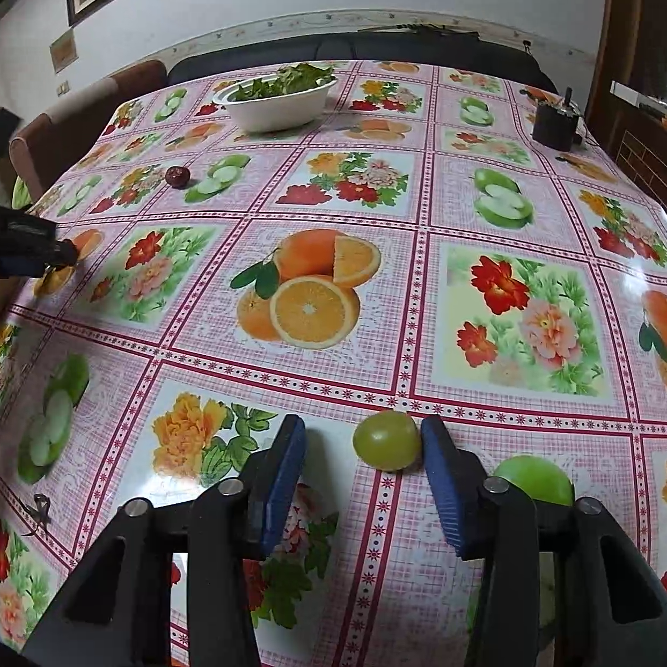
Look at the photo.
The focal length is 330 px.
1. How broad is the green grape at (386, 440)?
2.4 centimetres
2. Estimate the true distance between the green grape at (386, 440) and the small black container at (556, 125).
42.1 centimetres
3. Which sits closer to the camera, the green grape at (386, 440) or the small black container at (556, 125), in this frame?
the green grape
